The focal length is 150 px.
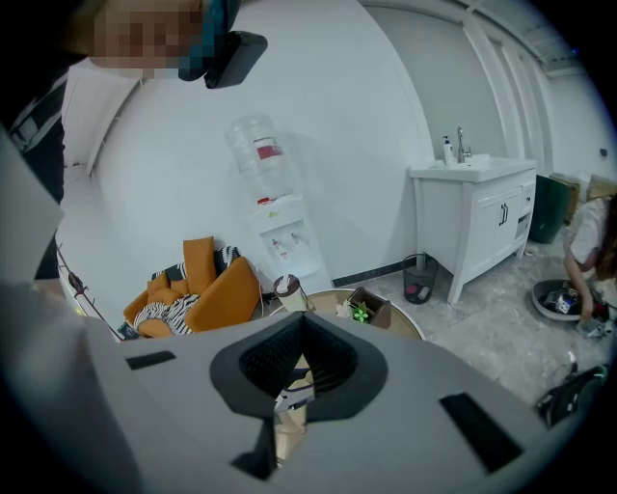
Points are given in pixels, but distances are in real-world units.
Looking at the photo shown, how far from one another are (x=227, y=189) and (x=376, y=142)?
105.3cm

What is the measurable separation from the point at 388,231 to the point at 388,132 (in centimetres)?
66.6

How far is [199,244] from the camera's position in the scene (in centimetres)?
103.7

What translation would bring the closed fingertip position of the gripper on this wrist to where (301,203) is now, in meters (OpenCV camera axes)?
(-0.027, -0.242, 0.564)

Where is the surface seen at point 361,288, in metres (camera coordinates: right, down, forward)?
(0.154, 0.131, 0.401)

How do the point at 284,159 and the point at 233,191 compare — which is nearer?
the point at 284,159

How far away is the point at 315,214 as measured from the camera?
38.12 inches

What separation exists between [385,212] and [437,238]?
388 mm

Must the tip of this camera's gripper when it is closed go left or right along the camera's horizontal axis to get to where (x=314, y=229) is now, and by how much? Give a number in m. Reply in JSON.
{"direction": "right", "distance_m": 0.051}

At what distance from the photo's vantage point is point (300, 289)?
0.45 meters

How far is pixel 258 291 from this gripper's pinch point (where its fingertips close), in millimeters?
1239

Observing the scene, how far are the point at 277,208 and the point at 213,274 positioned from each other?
2.773 ft

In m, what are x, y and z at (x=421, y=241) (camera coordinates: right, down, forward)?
(0.844, -0.011, 0.924)

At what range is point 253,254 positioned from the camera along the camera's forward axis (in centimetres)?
112.0

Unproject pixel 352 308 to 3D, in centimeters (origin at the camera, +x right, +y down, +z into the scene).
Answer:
(11.7, 17.4, 36.1)

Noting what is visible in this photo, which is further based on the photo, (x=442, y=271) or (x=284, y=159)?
(x=442, y=271)

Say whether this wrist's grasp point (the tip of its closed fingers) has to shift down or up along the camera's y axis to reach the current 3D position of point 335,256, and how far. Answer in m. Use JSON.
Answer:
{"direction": "down", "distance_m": 0.045}

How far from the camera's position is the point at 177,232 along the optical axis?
1095 mm

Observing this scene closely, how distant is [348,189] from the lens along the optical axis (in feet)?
2.92

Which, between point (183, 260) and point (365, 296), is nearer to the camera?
point (365, 296)

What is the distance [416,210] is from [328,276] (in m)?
0.77

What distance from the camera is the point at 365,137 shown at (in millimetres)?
751

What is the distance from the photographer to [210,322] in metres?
0.68

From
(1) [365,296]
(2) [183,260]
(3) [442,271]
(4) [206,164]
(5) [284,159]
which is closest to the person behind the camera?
(1) [365,296]

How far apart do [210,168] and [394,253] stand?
152.7cm

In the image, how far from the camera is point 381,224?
0.96 m

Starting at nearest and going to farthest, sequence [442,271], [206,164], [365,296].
1. [365,296]
2. [206,164]
3. [442,271]
